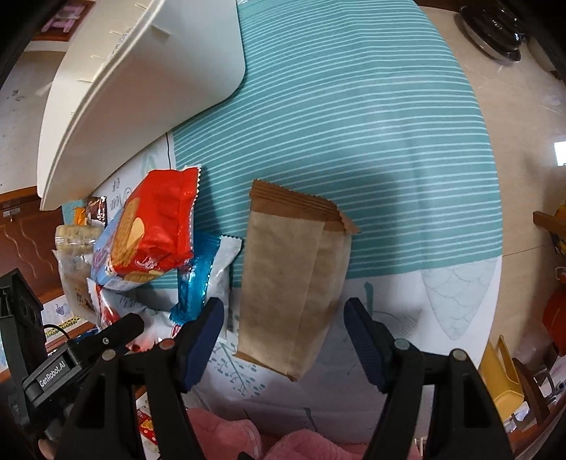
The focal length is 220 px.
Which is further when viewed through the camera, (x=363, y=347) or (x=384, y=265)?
(x=384, y=265)

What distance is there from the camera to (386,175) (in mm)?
101

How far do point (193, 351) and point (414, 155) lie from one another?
0.454ft

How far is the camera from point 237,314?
0.156 m

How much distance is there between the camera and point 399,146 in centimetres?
9.4

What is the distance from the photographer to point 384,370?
2.47 inches

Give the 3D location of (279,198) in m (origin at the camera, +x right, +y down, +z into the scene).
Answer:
(-0.002, -0.023, 0.111)

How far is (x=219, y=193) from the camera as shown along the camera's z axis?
0.138 metres

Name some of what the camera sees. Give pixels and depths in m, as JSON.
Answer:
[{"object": "white bin", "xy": [142, 88], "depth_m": 0.072}, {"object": "striped teal cloth", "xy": [354, 106], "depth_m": 0.097}, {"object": "brown paper packet", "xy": [290, 283], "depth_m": 0.120}]

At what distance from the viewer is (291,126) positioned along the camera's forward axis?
111mm

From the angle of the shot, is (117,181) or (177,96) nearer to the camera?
(177,96)

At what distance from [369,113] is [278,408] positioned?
25.4 centimetres

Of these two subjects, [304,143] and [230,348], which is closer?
[304,143]

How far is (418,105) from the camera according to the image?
83 mm

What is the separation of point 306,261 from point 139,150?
178 millimetres

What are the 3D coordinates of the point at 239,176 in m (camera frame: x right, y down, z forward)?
(-0.028, -0.042, 0.130)

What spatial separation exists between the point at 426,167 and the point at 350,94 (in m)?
0.057

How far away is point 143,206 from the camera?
110 mm
